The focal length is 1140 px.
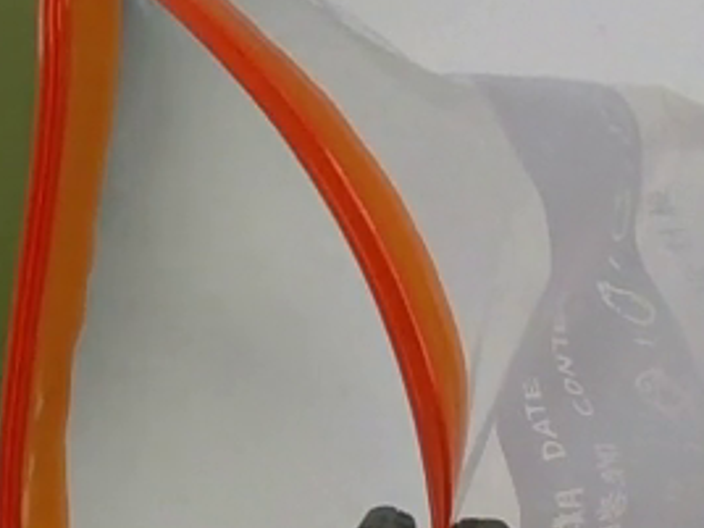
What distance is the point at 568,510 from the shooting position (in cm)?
33.5

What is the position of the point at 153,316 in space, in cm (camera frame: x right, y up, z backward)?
(-8.5, -2.4, -50.1)

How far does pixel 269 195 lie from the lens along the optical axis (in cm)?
50.4

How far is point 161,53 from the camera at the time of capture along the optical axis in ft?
1.86

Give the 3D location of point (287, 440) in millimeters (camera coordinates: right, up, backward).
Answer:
(-25, -70, -447)

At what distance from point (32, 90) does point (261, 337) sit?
14.0cm

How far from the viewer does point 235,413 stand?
462 mm

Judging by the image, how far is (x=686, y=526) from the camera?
0.33 meters

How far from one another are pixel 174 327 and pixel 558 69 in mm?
194

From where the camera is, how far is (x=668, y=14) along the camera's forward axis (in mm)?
460

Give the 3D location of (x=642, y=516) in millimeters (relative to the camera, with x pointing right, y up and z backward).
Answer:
(88, -76, -332)

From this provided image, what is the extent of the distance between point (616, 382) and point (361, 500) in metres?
0.12

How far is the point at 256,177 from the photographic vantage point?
511 mm

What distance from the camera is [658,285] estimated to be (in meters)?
0.36

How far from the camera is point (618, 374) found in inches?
13.64

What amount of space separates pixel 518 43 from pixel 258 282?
0.486 ft

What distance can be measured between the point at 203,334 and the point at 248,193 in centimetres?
6.7
